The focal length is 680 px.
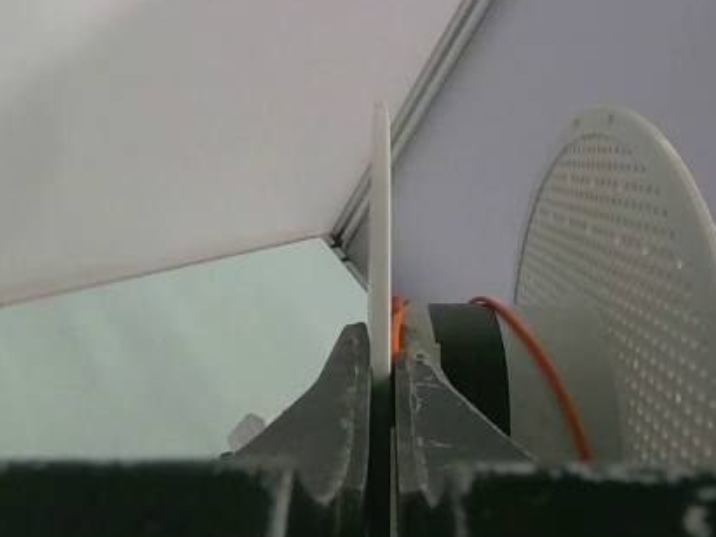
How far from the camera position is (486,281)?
3.171 ft

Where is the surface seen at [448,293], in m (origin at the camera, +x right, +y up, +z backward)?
(0.137, -0.038, -1.020)

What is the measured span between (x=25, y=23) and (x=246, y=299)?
0.451 m

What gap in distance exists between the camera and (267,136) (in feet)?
2.745

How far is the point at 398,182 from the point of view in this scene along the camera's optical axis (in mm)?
1047

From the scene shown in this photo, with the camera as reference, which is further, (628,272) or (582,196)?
(582,196)

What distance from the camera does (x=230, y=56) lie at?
2.310ft

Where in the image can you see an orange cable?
(549, 368)

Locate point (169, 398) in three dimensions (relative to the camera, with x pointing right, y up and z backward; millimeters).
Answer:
(-205, -142, -756)

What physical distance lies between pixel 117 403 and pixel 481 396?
0.629 meters

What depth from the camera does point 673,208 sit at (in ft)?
0.477

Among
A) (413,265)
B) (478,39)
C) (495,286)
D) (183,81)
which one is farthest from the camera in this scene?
(413,265)

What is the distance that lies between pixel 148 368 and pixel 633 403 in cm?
68.7

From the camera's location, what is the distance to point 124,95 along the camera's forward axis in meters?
0.655

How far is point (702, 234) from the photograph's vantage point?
0.135 metres

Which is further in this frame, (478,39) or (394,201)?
(394,201)

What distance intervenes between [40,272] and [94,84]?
0.241 meters

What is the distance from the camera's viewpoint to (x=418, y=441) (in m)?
0.085
